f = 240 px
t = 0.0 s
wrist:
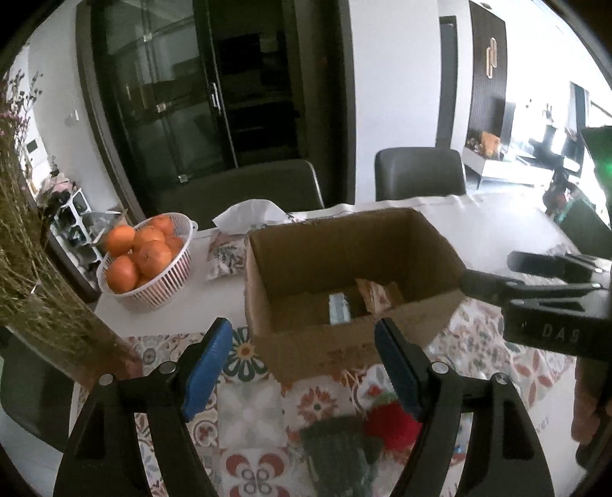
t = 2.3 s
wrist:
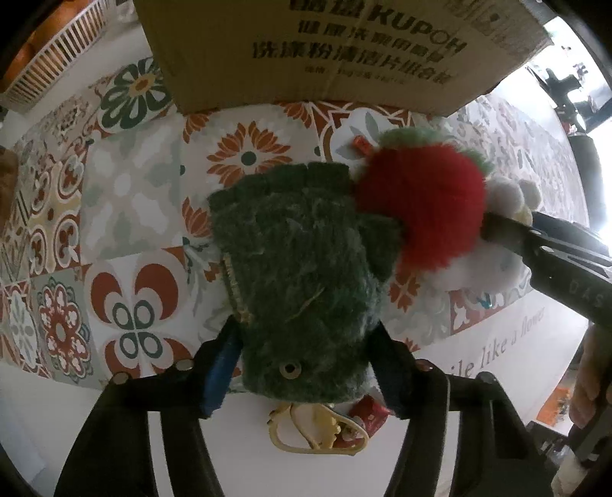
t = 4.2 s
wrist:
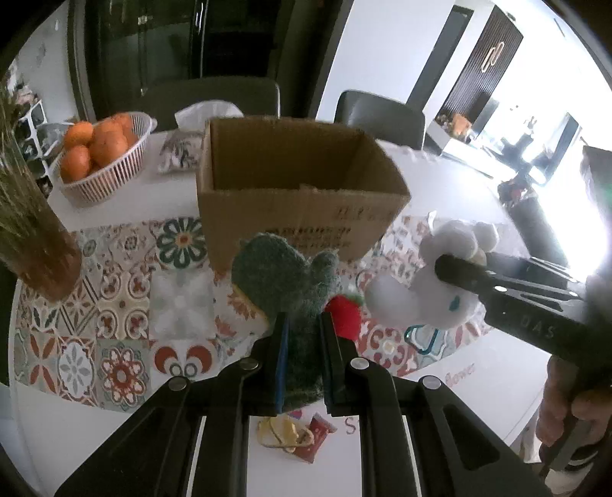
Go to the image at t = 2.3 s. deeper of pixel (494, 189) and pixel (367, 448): pixel (367, 448)
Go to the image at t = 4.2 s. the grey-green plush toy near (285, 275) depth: 130 mm
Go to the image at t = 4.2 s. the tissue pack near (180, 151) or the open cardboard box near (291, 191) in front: the open cardboard box
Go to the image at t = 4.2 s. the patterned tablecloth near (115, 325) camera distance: 235 mm
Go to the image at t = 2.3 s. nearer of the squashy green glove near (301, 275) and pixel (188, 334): the squashy green glove near (301, 275)
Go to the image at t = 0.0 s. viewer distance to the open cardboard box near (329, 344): 212 mm
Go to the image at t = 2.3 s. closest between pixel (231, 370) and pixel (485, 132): pixel (231, 370)
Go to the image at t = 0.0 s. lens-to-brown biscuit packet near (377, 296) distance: 323 mm
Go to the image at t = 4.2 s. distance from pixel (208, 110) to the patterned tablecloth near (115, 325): 388 mm
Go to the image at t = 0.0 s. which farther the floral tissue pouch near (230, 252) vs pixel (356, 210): pixel (356, 210)
